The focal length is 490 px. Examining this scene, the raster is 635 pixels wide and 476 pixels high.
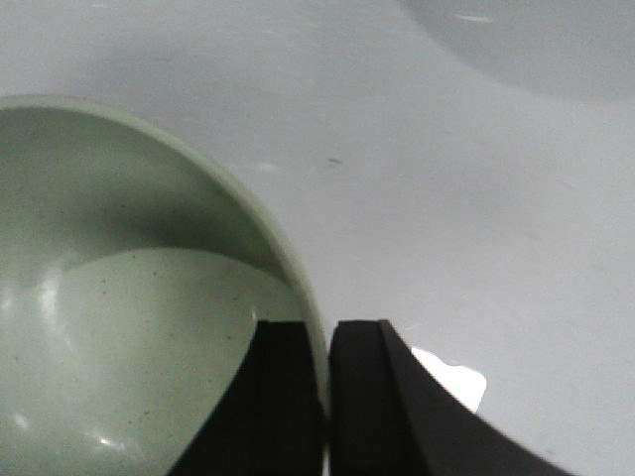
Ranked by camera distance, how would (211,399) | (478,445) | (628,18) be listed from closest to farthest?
(478,445)
(211,399)
(628,18)

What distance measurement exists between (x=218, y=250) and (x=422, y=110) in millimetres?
100

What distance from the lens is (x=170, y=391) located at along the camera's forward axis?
0.523 feet

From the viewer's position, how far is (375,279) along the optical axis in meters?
0.20

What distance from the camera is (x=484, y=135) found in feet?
0.64

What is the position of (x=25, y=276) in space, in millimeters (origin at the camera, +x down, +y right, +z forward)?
(16, -92, 157)

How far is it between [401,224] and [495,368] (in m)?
0.07

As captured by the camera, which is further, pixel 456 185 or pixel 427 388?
pixel 456 185

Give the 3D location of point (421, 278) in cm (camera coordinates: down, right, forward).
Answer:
(2.1, 4.4, 20.1)

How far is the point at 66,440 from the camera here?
14.9 cm

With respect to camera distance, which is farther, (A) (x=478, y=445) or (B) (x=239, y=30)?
(B) (x=239, y=30)

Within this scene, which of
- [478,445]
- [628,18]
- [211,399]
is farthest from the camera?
[628,18]

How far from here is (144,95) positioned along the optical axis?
0.21m

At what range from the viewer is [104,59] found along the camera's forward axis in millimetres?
210

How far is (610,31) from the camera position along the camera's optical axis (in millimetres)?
189

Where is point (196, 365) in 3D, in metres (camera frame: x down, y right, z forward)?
(0.045, -0.038, 0.160)

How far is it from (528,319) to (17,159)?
18.9 centimetres

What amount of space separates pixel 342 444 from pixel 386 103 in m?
0.15

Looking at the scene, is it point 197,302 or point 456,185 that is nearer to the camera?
point 197,302

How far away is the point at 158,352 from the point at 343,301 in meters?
0.08

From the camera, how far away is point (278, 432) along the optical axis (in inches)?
3.04

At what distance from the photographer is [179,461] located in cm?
7.1
